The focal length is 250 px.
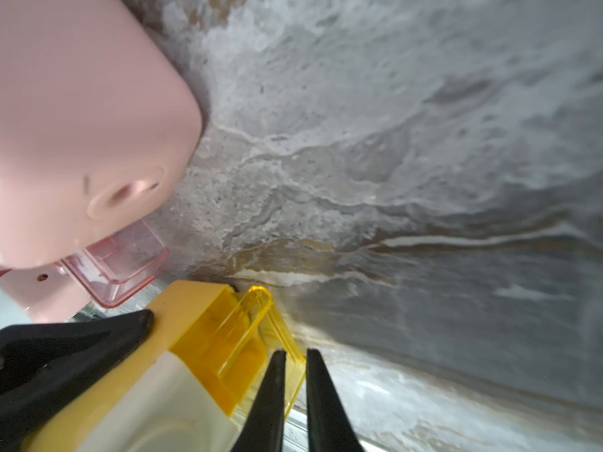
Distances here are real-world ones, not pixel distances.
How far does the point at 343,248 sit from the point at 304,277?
2.3 centimetres

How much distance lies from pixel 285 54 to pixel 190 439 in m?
0.120

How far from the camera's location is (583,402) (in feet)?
0.210

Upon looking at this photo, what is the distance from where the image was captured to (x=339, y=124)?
0.060 m

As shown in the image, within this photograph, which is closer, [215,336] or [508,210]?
[508,210]

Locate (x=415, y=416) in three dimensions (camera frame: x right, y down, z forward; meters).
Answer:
(0.044, 0.069, 0.100)

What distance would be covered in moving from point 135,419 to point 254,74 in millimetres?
105

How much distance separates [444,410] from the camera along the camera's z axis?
0.091 m

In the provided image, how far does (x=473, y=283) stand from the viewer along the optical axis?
0.063m

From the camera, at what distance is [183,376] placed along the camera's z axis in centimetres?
9.3

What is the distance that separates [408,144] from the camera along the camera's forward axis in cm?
5.5

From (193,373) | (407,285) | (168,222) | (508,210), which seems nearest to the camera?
(508,210)

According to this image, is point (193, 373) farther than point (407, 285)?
Yes

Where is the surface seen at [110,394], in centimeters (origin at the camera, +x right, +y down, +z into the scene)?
(-6.6, 5.5, 8.8)

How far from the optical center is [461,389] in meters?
0.082

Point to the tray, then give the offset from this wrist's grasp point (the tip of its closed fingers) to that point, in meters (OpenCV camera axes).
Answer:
(256, 324), offset (-0.019, -0.009, 0.016)

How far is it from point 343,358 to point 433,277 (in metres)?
0.057

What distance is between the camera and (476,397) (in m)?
0.080
